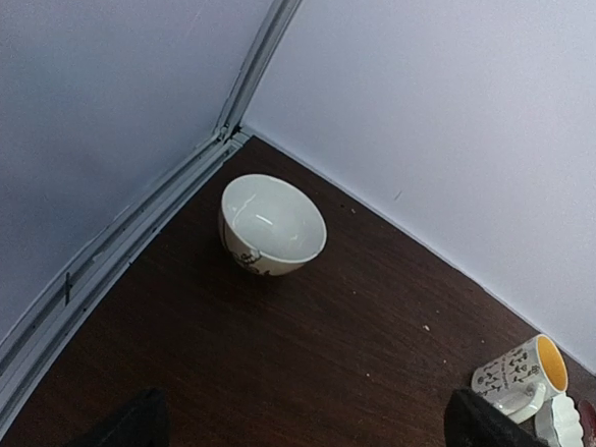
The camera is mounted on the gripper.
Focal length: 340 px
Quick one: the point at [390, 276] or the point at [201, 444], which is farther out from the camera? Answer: point at [390, 276]
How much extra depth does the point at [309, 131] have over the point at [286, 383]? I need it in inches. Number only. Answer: 10.0
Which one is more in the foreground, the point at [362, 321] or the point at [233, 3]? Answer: point at [233, 3]
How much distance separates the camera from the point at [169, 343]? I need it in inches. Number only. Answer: 10.9
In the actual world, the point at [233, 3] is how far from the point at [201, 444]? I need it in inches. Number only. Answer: 16.5
